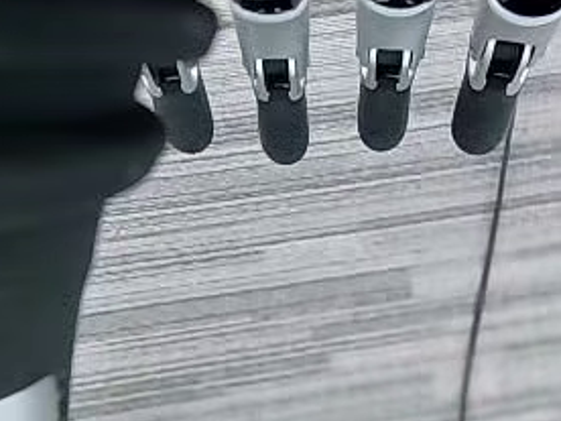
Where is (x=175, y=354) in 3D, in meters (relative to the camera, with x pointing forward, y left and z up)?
(0.539, 0.090, -0.125)

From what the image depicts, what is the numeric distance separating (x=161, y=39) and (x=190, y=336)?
0.50m

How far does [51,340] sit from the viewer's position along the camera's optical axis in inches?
2.63

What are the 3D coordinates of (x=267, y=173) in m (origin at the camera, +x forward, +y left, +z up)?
(0.592, 0.012, 0.032)

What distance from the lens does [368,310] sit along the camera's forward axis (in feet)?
1.82

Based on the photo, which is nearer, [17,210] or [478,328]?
[17,210]

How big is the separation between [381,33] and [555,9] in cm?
4.3

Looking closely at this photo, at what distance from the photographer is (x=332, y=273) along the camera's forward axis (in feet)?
1.85

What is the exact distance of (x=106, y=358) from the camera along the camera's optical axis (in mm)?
535

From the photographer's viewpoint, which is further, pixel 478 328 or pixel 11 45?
pixel 478 328

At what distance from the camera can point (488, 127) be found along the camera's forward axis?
0.583 ft

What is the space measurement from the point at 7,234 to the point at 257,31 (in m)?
0.11

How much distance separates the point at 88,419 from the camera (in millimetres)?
519

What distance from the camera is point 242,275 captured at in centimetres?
56.2

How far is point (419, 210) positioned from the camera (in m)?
0.59

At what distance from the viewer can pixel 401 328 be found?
55.3cm

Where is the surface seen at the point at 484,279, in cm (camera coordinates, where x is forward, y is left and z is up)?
(56.9, -18.1, -6.2)

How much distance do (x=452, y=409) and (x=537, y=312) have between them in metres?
0.12

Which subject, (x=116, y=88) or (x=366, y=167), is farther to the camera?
(x=366, y=167)

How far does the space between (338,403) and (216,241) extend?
17.8 cm

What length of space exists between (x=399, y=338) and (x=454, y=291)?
0.213 feet
